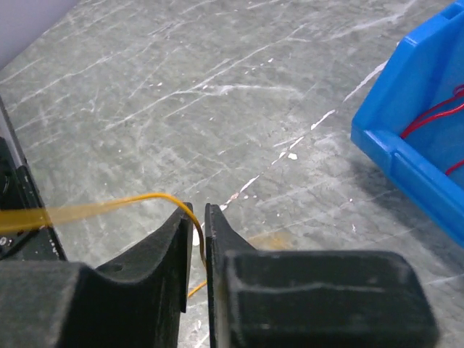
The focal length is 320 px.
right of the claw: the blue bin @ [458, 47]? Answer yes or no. yes
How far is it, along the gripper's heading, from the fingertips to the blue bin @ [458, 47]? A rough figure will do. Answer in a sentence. Measured along the approach axis, the fingertips are short of the blue bin @ [458, 47] by 12 centimeters.
